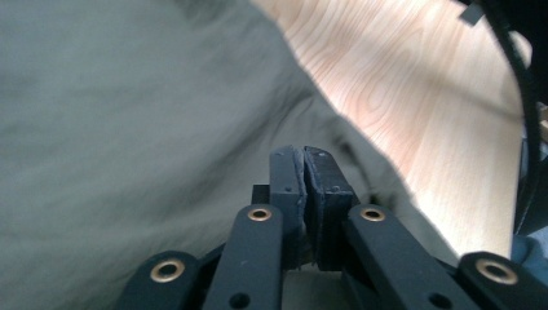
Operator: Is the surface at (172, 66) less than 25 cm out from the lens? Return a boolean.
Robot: true
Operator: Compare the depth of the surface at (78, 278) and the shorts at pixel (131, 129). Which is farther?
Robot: The shorts at pixel (131, 129) is further.
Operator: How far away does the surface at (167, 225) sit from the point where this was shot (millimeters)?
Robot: Depth: 149 mm.
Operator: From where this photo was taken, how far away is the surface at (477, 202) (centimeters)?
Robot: Roughly 20.8 cm from the viewpoint.
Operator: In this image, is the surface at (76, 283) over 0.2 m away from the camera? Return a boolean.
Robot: false
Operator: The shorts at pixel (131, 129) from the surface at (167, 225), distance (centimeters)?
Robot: Around 6.4 cm.
